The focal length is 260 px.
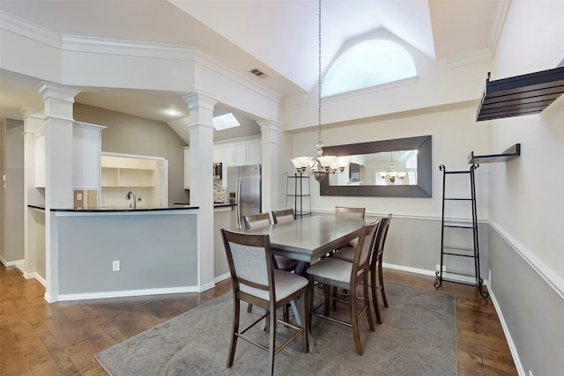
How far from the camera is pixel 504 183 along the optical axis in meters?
2.46

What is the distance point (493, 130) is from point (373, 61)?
6.50 ft

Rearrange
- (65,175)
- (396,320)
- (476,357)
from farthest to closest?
1. (65,175)
2. (396,320)
3. (476,357)

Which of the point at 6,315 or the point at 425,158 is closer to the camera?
the point at 6,315

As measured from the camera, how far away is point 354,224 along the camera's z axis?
296cm

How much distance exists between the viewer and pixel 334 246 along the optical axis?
212 cm

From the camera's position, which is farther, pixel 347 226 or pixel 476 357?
pixel 347 226

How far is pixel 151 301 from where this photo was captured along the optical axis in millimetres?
2936

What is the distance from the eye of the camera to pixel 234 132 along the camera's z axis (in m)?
5.51

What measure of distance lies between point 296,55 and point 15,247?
545 centimetres

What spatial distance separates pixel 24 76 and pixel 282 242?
309 centimetres

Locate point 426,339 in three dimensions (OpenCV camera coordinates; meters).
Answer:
(1.21, 1.27, 2.18)

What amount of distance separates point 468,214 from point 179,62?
4.21m

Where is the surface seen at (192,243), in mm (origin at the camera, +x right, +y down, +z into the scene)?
(-1133, 703, 3287)

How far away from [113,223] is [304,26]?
11.7 ft

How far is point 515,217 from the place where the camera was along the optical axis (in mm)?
2047

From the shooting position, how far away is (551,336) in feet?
4.20

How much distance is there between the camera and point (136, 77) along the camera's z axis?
300 centimetres

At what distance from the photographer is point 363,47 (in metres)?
4.20

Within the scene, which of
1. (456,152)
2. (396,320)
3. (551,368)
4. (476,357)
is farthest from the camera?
(456,152)

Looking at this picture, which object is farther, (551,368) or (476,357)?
(476,357)

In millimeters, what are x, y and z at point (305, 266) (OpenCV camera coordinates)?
(211, 710, 2350)

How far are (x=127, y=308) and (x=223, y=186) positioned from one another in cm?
327
